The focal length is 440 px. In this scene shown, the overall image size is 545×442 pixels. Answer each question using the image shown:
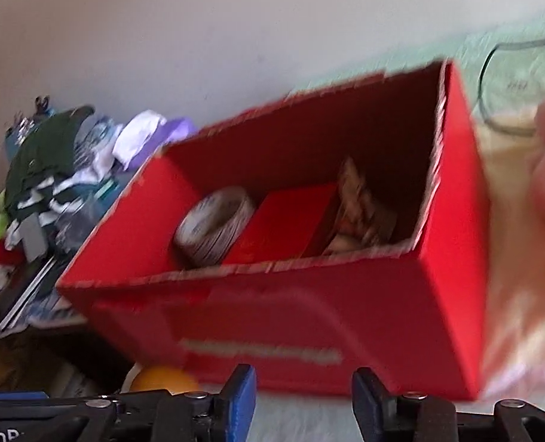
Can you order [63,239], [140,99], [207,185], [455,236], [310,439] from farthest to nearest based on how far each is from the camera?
1. [140,99]
2. [63,239]
3. [207,185]
4. [310,439]
5. [455,236]

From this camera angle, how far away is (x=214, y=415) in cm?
9.0

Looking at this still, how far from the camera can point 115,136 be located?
0.845m

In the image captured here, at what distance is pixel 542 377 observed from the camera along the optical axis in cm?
20.8

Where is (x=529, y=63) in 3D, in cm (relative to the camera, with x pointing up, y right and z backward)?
(20.9, 31.9, -47.3)

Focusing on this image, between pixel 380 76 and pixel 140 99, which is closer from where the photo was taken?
pixel 380 76

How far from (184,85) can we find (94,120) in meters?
0.192

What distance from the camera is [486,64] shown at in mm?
521

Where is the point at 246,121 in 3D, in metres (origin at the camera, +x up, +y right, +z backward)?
(0.085, -0.023, -0.378)

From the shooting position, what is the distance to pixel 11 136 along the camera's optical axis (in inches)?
40.69

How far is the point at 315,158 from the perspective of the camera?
0.381 metres

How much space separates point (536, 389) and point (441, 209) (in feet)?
0.405

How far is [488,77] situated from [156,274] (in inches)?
17.77

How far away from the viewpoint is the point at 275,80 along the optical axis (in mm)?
796

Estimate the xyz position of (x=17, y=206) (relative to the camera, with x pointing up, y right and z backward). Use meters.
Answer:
(0.039, -0.497, -0.767)

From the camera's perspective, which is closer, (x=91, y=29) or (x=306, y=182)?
(x=306, y=182)

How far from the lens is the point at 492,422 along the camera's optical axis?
0.256 feet

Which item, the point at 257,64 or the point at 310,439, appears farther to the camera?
the point at 257,64

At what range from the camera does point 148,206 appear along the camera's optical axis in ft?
1.356

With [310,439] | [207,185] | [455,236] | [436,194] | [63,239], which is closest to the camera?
[436,194]

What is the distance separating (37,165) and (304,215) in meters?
0.601

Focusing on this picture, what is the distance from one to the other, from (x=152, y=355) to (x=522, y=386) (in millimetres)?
269

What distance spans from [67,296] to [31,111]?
90.7 cm
